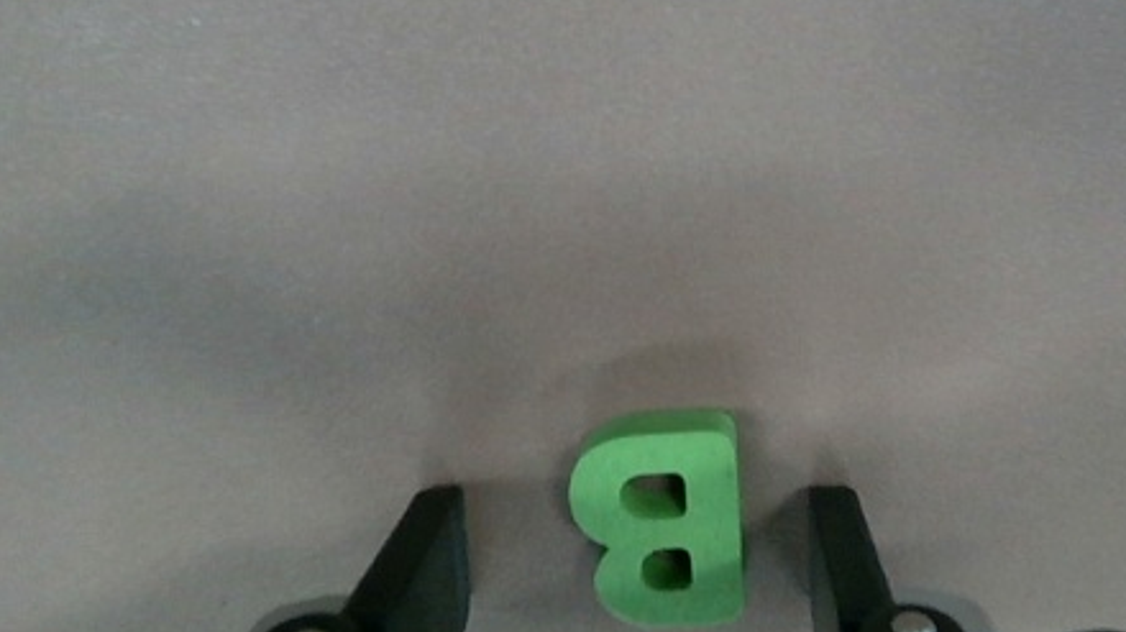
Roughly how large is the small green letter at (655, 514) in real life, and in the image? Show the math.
True size: about 3.2 cm
Edge pixels: (649, 412), (663, 624)
Apparent size = sqrt((663 - 649)^2 + (624 - 412)^2) = 212 px
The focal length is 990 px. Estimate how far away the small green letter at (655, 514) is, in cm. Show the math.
Depth = focal length * true size / apparent size = 990 * 3.2 / 212 = 14.9 cm
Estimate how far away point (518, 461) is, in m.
0.15
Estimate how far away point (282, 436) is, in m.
0.15
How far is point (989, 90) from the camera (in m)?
0.14
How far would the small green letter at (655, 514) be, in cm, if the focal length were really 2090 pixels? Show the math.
Depth = focal length * true size / apparent size = 2090 * 3.2 / 212 = 31.5 cm
